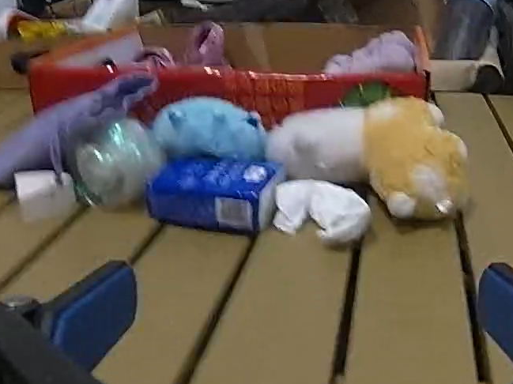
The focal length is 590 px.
Input: If the photo is flipped horizontally, on which side of the yellow plush @ [416, 161] would the blue plush @ [200, 126] appear: left or right?
Output: right
Input: If only the right half of the picture were blacked out, would the lilac fluffy cloth @ [389, 50] be mostly blacked out too?
Output: yes
Input: After turning this image 90 degrees to the right, is the lilac fluffy cloth @ [389, 50] in the bottom or top half?
Output: bottom
Input: Which side of the yellow plush @ [416, 161] is the inner side, facing the blue plush @ [200, 126], in the image, right or left?
Output: left
